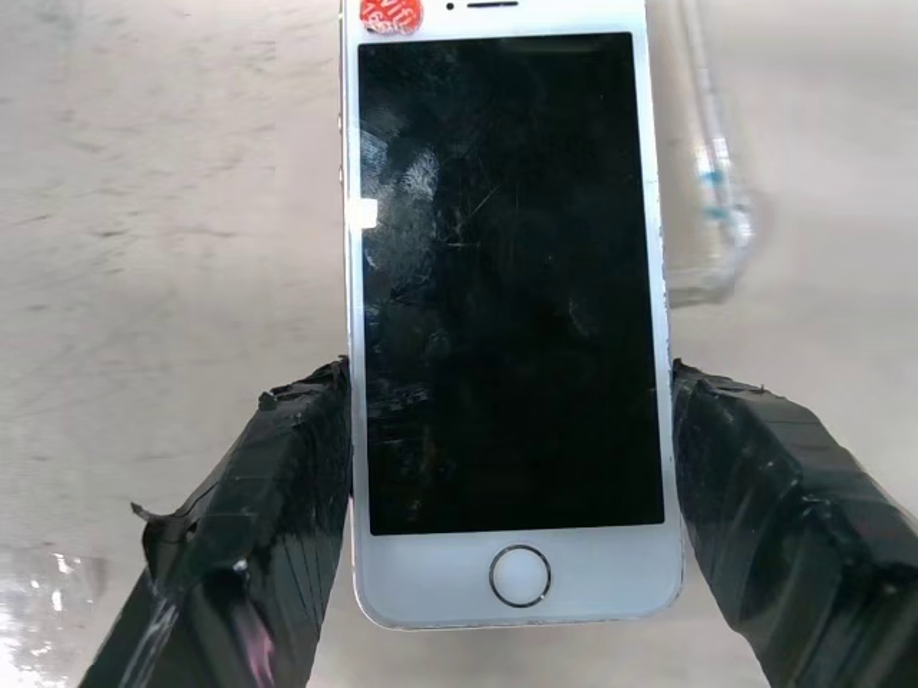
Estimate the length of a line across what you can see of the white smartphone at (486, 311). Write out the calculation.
True span ~ 5.3 cm
Edge pixels: (348, 315), (666, 306)
Span in the image = sqrt((666 - 348)**2 + (315 - 306)**2) = 318 px
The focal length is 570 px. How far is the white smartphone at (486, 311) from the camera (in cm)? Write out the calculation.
Distance = focal length * true span / span in the image = 570 * 5.3 / 318 = 9.5 cm
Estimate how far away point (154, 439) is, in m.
0.112
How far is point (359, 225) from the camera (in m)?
0.095
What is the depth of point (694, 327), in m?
0.112
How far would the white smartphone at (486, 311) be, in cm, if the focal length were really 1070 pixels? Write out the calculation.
Distance = focal length * true span / span in the image = 1070 * 5.3 / 318 = 17.8 cm
